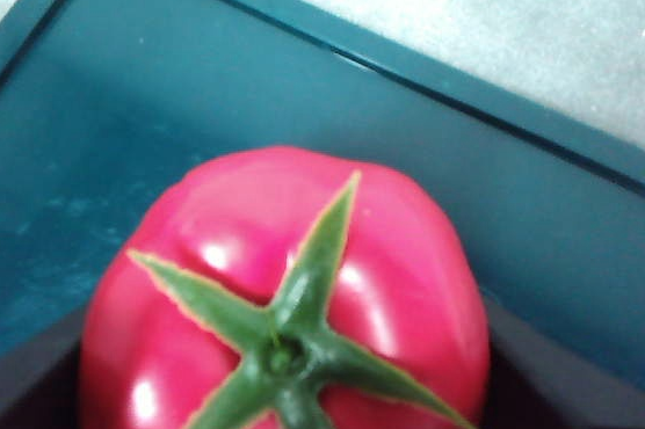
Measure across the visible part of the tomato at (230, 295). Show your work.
Real size ≈ 5.9 cm
Endpoints: (94, 295), (479, 295)
Apparent size = 479 − 94 = 385 px
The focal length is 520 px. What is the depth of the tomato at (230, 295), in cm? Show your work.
Depth = focal length × real size ÷ apparent size = 520 × 5.9 ÷ 385 = 8.0 cm
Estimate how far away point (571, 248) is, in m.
0.143
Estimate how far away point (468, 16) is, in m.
0.169
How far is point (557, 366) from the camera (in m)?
0.080
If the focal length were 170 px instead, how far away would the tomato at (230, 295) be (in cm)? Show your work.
Depth = focal length × real size ÷ apparent size = 170 × 5.9 ÷ 385 = 2.6 cm
